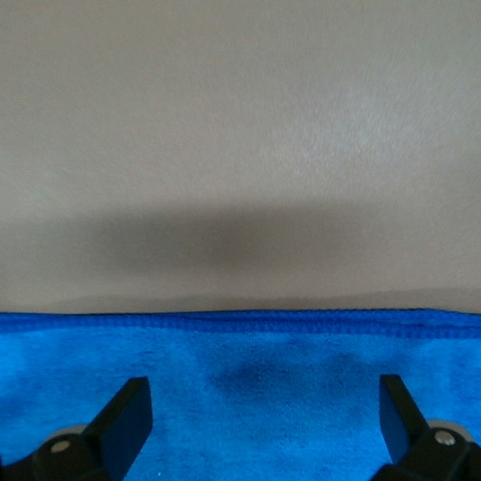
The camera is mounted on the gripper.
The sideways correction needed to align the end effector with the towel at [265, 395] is 0.1 centimeters to the left.
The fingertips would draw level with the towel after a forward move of 1.2 centimeters.
